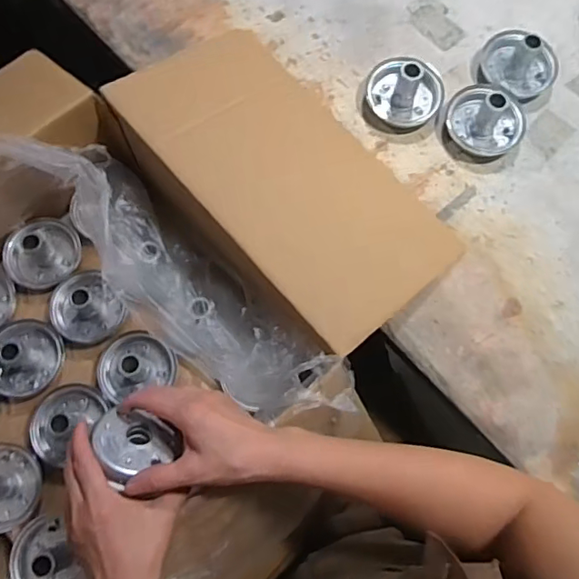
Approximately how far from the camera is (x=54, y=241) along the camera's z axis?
27.02 inches

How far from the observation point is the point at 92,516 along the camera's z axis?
424mm

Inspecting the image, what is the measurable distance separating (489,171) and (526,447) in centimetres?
32.3

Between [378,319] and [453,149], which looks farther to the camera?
[453,149]

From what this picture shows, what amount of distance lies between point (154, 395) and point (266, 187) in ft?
0.90

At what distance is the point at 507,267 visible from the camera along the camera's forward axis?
605 millimetres

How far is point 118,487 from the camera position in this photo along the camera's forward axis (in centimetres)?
44.9

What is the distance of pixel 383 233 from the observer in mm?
607

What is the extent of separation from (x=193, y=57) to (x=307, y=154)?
0.19m

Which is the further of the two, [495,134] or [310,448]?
[495,134]

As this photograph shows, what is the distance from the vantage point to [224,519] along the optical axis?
49.6 cm

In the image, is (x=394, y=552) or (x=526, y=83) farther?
(x=526, y=83)

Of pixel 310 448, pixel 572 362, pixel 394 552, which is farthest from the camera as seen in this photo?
pixel 572 362

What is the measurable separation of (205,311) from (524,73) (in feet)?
1.66

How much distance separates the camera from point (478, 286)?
597 millimetres

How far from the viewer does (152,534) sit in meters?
0.45

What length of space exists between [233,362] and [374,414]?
8.66 inches

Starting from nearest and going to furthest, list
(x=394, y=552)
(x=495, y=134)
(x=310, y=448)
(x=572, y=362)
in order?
(x=310, y=448) → (x=394, y=552) → (x=572, y=362) → (x=495, y=134)

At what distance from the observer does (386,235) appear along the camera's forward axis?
0.60 meters

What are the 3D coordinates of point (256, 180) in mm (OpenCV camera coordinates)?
(-38, -127, 611)

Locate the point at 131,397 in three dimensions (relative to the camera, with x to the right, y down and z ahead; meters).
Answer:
(-0.144, 0.099, 0.478)

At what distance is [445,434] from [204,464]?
35.9 cm

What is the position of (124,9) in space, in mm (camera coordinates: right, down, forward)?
(-218, -370, 692)
